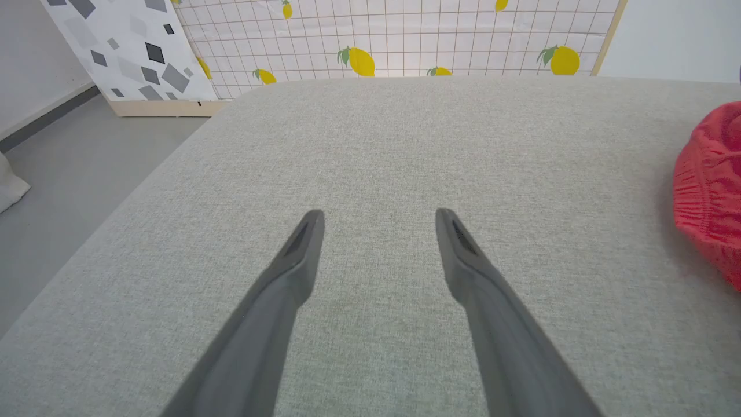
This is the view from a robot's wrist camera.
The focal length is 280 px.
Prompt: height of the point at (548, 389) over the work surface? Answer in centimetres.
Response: 10.4 centimeters.

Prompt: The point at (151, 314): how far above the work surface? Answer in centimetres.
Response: 0.0 centimeters.

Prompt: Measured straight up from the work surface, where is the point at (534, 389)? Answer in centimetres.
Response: 10.3 centimeters.

